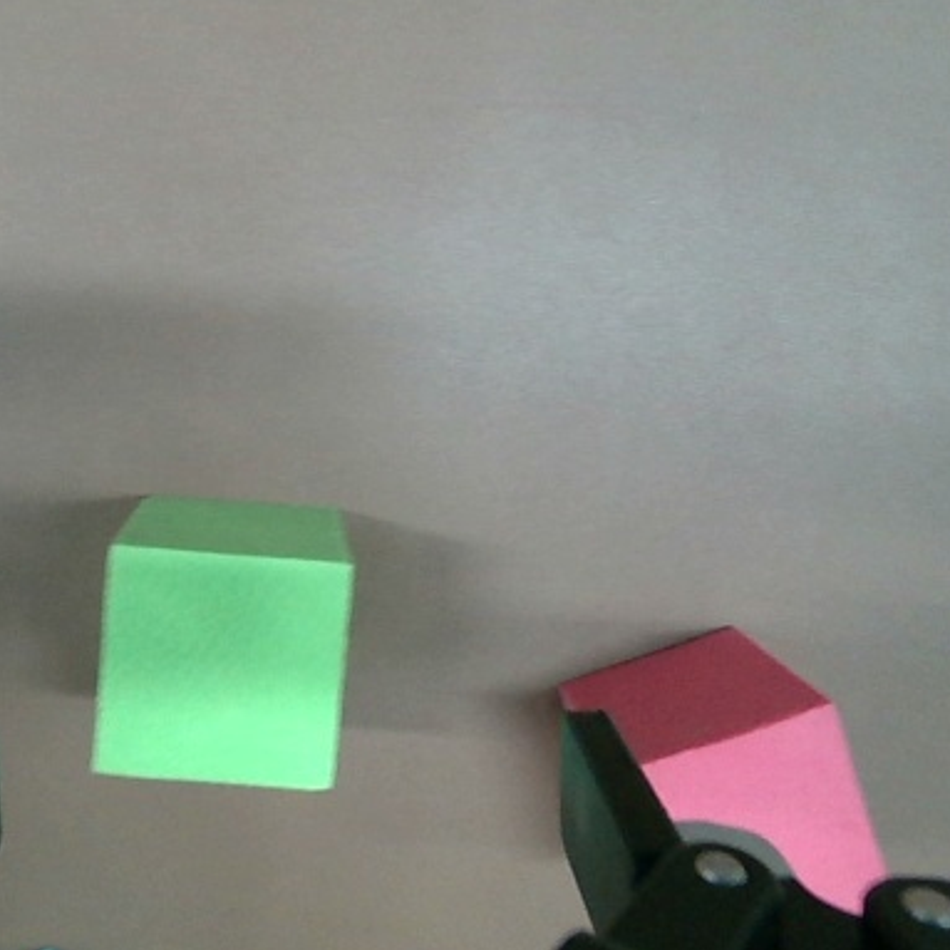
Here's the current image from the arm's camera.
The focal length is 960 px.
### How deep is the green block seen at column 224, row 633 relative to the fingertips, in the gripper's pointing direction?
0.077 m

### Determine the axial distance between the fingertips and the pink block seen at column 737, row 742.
0.076 m

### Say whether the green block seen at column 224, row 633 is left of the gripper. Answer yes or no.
Yes

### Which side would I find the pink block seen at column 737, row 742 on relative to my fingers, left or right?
Right

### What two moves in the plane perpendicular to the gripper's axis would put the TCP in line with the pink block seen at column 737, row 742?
Right: 0.113 m, down: 0.044 m

